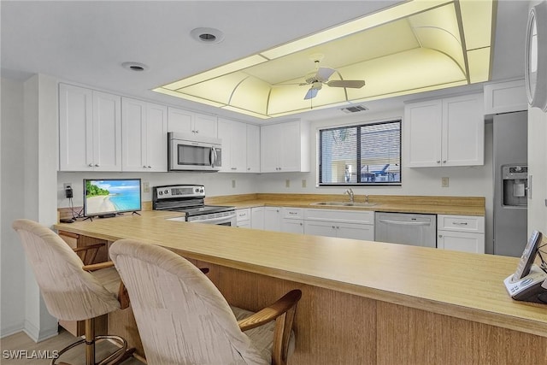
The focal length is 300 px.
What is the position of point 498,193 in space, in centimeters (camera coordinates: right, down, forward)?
(212, 10, 279)

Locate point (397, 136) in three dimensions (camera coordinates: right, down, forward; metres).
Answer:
(1.72, -0.64, 4.14)

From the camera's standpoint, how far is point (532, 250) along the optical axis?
2.80 feet

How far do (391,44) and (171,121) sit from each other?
2.63 metres

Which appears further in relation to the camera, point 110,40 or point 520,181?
point 520,181

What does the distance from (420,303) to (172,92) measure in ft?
10.2

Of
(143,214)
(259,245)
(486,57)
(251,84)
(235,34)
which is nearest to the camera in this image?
(259,245)

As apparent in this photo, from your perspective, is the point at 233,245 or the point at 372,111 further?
the point at 372,111

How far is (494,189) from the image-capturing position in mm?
2818

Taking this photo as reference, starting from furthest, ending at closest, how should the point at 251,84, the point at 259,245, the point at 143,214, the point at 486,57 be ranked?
the point at 251,84, the point at 143,214, the point at 486,57, the point at 259,245

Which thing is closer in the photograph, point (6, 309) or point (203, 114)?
point (6, 309)

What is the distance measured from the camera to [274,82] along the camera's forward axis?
13.6ft

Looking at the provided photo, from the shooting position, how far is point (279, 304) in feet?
3.59

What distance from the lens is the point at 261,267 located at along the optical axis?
1172 millimetres

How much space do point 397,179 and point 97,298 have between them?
3.77 m

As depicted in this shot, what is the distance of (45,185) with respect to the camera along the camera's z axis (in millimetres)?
2516

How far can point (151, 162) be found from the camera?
11.3 ft

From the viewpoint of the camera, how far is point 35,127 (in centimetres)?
253

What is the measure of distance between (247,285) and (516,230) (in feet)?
8.61

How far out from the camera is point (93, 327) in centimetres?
176

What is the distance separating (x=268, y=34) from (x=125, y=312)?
2.14m

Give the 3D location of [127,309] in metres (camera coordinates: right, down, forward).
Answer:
(-1.02, 0.89, 2.07)

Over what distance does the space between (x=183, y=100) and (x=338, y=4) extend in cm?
234
